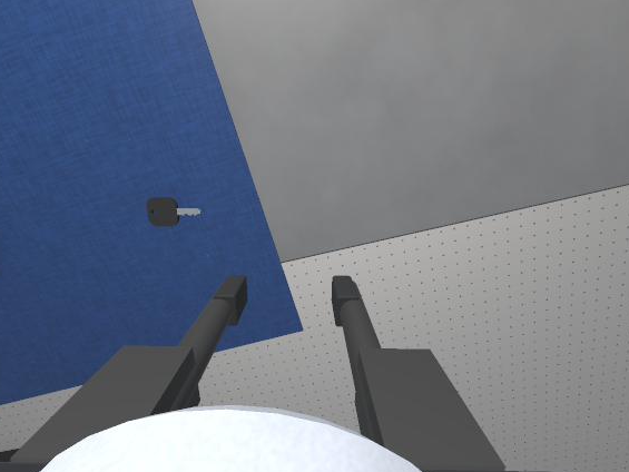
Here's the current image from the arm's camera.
Who's closer to the camera, the point at (627, 441) or the key at (166, 212)? the key at (166, 212)
Who's closer to the camera, the point at (552, 273) or the point at (433, 120)? the point at (433, 120)
Who's closer to the camera, the point at (601, 276) or the point at (172, 273)? the point at (172, 273)
